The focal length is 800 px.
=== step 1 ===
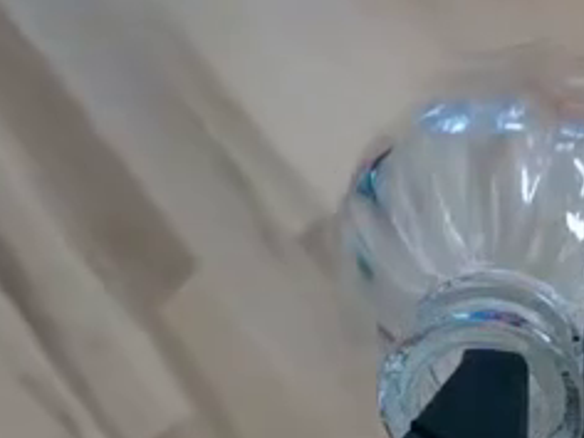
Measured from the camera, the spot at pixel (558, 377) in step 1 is 8.8 centimetres away.
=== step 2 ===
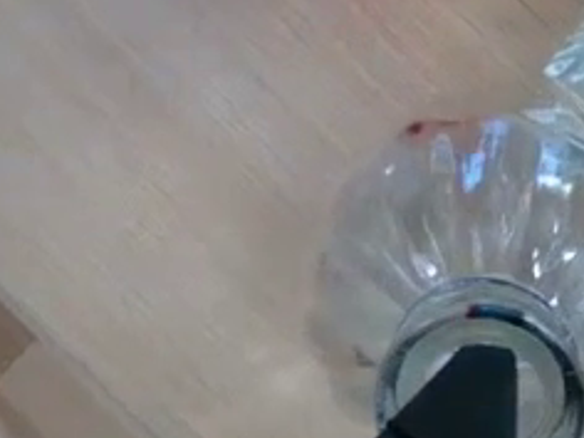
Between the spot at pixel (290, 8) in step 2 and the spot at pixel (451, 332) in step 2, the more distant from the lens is the spot at pixel (290, 8) in step 2.
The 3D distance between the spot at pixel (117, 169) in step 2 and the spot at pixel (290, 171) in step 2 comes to 4.1 centimetres.
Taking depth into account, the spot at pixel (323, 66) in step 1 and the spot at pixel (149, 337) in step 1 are 21.4 centimetres apart.
